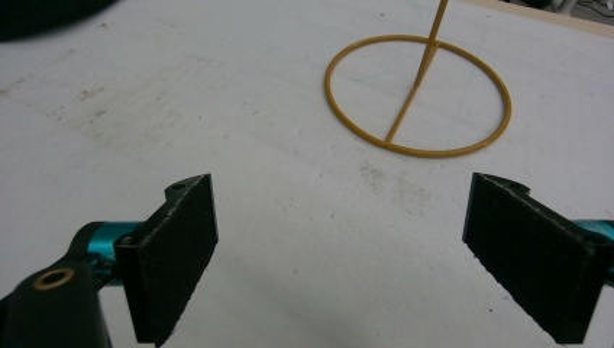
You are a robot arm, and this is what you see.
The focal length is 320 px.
Which has more distance from the camera: the point at (597, 228) or the point at (265, 258)?
=> Checking the point at (265, 258) against the point at (597, 228), the farther from the camera turns out to be the point at (265, 258).
Please compare the point at (288, 39) and the point at (96, 128) and say which is nearer to the camera.
=> Between the point at (288, 39) and the point at (96, 128), the one that comes first in depth is the point at (96, 128).
From where this photo was taken, how far away is the point at (578, 64)?
=> In this image, the depth of the point at (578, 64) is roughly 304 mm.
How far is the point at (18, 216) from me, looking through this camera?
=> Measured from the camera, the point at (18, 216) is 200 mm away.
distance camera the point at (99, 96)
=> The camera is separated from the point at (99, 96) by 269 mm.
